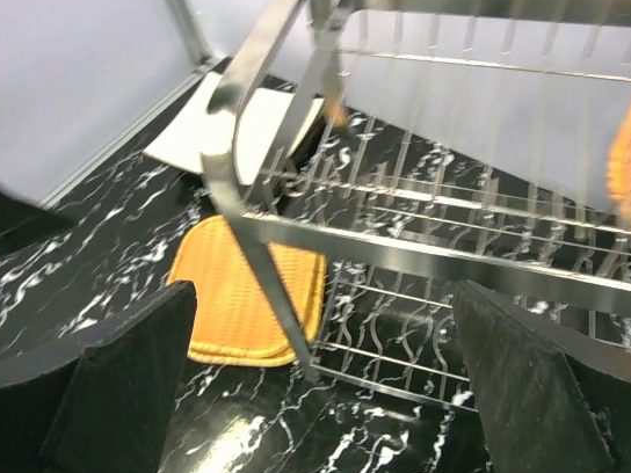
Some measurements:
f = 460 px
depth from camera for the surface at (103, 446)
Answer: Estimated at 0.091 m.
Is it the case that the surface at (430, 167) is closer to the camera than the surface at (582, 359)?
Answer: no
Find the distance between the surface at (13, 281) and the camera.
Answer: Maybe 0.722 m.
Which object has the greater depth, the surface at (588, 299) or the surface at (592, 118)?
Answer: The surface at (592, 118), I'd say.
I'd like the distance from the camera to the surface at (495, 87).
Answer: Roughly 0.592 m.
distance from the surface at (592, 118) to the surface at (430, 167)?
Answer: It comes to 0.242 m.
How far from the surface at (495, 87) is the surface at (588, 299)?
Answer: I'd say 0.443 m.
